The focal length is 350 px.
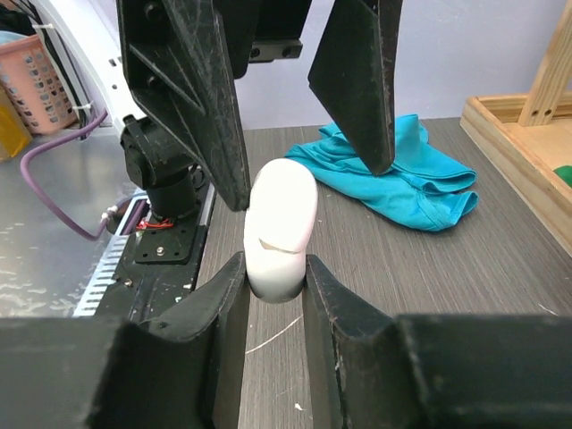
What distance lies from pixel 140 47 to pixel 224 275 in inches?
3.85

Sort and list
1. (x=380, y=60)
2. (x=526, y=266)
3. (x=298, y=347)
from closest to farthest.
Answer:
(x=380, y=60), (x=298, y=347), (x=526, y=266)

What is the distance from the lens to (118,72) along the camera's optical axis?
379 mm

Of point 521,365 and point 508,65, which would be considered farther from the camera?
point 508,65

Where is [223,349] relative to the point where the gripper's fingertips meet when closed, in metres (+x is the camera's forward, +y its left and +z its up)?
(-0.068, 0.011, -0.013)

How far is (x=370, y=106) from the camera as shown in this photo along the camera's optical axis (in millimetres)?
161

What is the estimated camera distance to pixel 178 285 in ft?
1.330

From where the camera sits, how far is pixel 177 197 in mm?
457

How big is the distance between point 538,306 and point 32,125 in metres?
0.877

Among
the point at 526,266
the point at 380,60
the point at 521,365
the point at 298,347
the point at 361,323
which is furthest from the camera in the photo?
the point at 526,266

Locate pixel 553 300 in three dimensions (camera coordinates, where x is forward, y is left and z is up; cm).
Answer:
(35.7, -28.0, -8.5)

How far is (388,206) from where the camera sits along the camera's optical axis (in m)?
0.451

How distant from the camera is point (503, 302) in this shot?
0.361 m

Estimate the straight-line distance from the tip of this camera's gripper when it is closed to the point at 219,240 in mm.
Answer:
319

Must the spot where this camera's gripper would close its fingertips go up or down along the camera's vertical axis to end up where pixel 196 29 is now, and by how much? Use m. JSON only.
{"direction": "up", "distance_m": 0.079}

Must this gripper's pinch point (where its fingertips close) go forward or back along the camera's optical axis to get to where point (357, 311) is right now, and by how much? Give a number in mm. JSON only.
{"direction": "back", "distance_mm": 66}

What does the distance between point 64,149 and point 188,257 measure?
42.8 cm

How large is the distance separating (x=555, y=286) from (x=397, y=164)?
229 mm

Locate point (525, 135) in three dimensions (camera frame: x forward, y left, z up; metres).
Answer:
(0.588, -0.413, 0.141)

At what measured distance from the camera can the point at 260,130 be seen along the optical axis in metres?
0.674

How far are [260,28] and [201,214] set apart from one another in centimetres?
34.5

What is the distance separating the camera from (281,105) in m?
0.704

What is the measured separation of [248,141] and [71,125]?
1.292 feet

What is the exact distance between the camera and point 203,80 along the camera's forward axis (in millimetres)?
117

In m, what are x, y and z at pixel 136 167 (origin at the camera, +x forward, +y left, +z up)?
(0.396, 0.164, 0.058)

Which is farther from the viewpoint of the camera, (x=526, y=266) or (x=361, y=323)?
(x=526, y=266)
